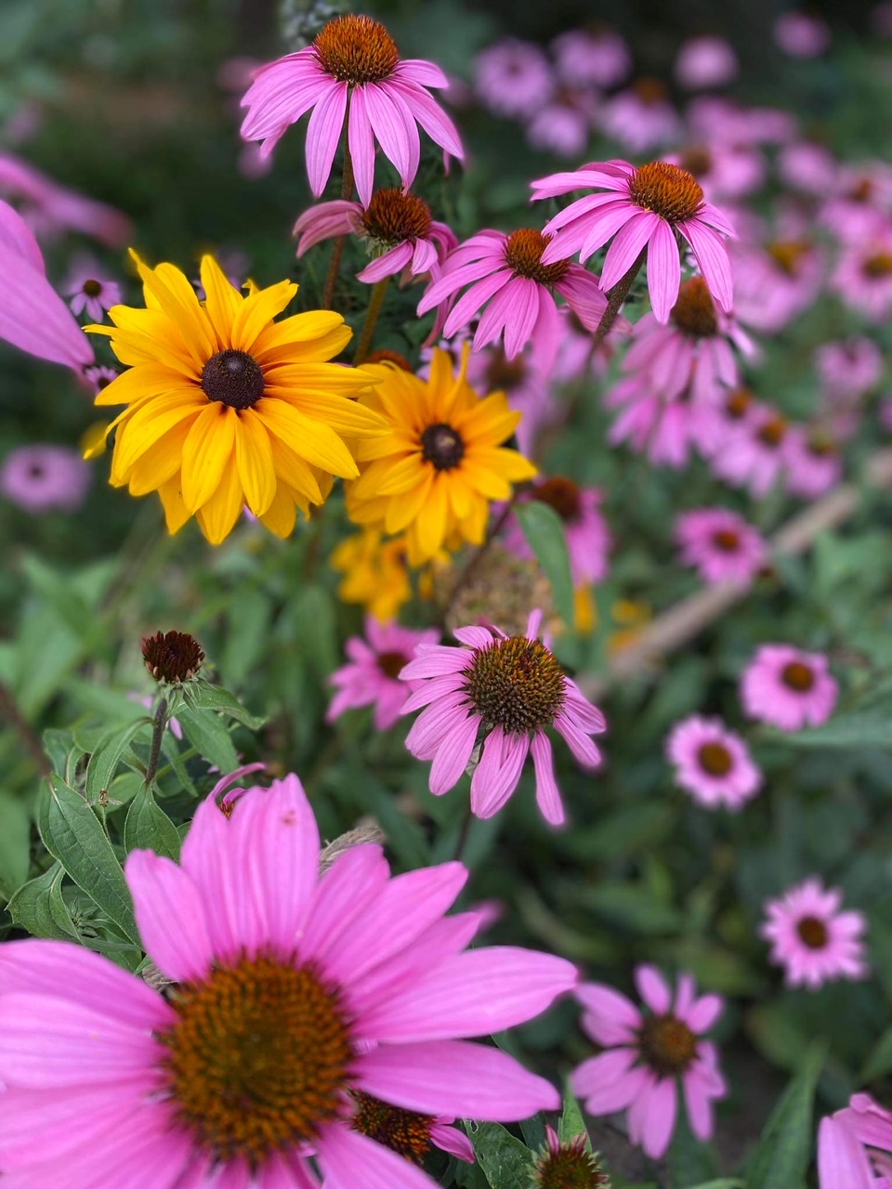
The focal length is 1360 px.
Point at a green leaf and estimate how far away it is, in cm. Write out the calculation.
Pixel: (85, 854)
Opposite edges: (49, 790), (139, 943)
Apparent span = √((139 − 49)² + (943 − 790)²) = 178 px
Actual span ≈ 5.6 cm
Depth = focal length × actual span / apparent span = 1360 × 5.6 / 178 = 42.8 cm
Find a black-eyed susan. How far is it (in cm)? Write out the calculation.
Pixel: (232, 401)
Opposite edges: (115, 306), (330, 487)
Apparent span = √((330 − 115)² + (487 − 306)²) = 281 px
Actual span ≈ 9.2 cm
Depth = focal length × actual span / apparent span = 1360 × 9.2 / 281 = 44.5 cm
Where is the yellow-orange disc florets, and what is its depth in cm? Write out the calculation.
Pixel: (357, 50)
Opposite edges: (315, 38), (398, 62)
Apparent span = √((398 − 315)² + (62 − 38)²) = 86 px
Actual span ≈ 3.0 cm
Depth = focal length × actual span / apparent span = 1360 × 3.0 / 86 = 47.4 cm
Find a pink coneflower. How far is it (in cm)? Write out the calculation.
Pixel: (356, 96)
Opposite edges: (249, 88), (451, 122)
Apparent span = √((451 − 249)² + (122 − 88)²) = 205 px
Actual span ≈ 7.0 cm
Depth = focal length × actual span / apparent span = 1360 × 7.0 / 205 = 46.4 cm
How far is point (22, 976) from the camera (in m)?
0.363
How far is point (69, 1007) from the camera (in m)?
0.356
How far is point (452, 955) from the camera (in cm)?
38.0
